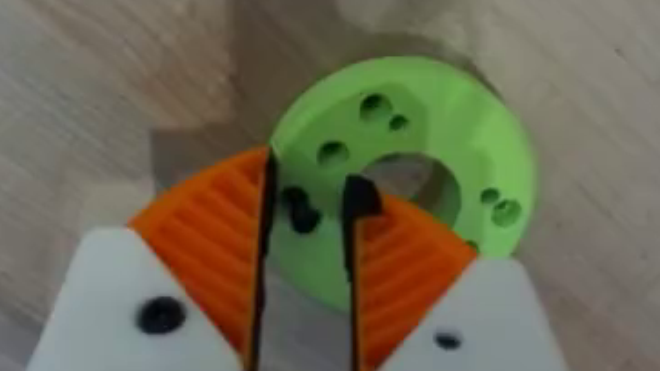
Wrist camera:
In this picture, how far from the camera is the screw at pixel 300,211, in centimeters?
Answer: Looks like 19.9 cm.
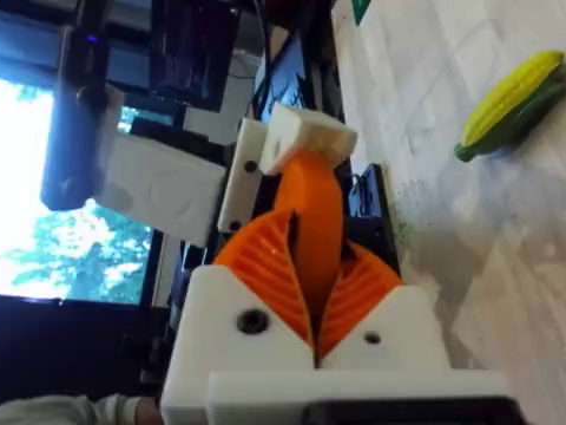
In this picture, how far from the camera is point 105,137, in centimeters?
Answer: Looks like 29.6 cm.
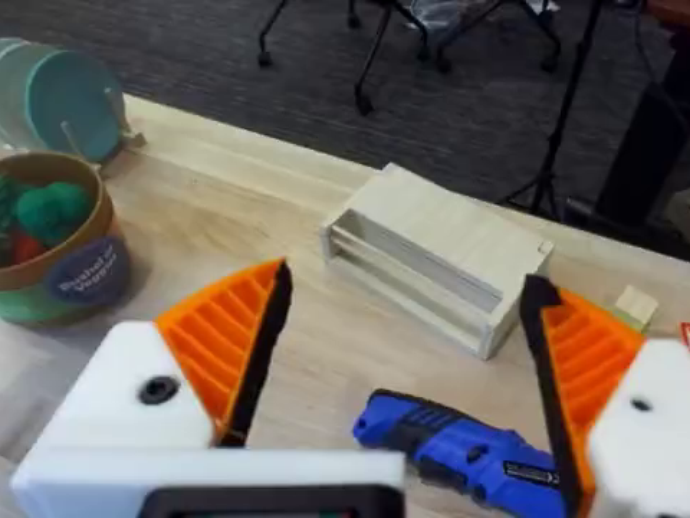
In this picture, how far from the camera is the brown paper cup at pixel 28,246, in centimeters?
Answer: Looks like 48.2 cm.
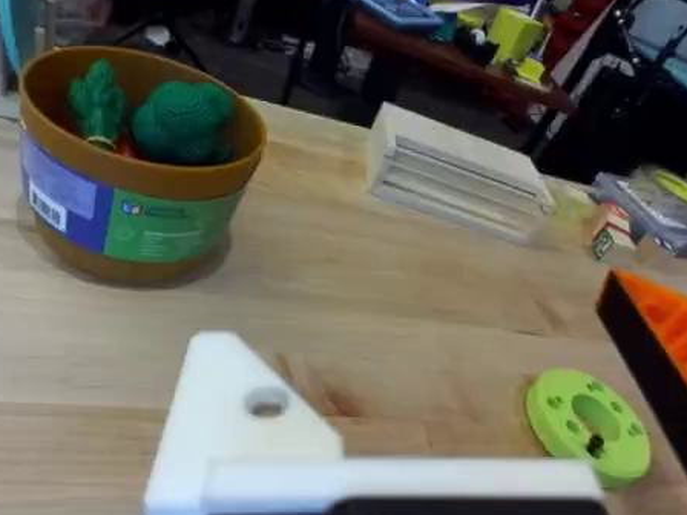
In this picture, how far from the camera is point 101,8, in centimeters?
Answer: Looks like 256.2 cm.
